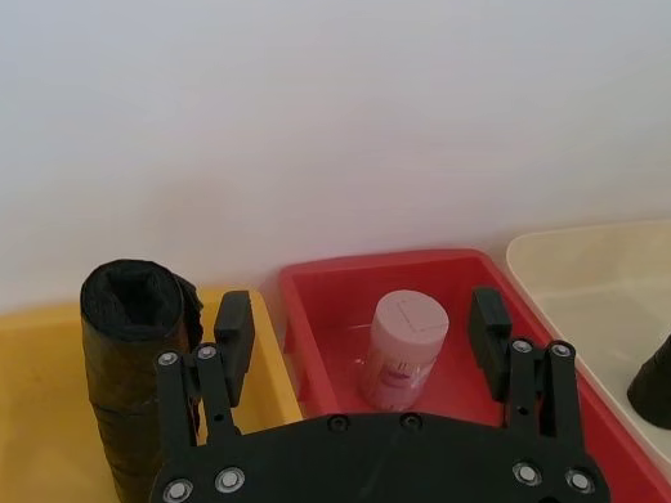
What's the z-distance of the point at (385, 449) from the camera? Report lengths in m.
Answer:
0.107
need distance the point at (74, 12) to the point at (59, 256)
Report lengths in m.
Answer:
0.143
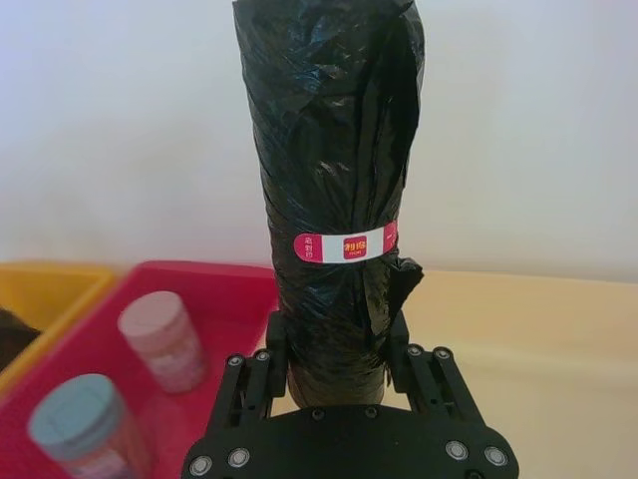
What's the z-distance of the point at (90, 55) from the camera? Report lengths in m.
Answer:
0.303
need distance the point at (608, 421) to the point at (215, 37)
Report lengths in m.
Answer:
0.387
